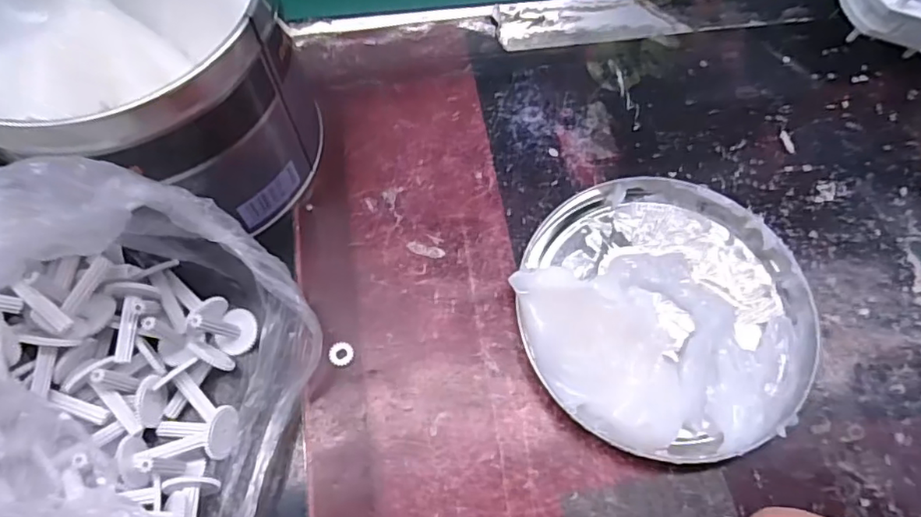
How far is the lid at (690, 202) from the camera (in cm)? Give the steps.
Endpoints: (515, 317), (819, 317)
Physical span ≈ 13.3 cm
Span in pixels = 819 - 515 = 304 px
Focal length ≈ 580 px
Depth = focal length × physical span / span in pixels = 580 × 13.3 / 304 = 25.4 cm
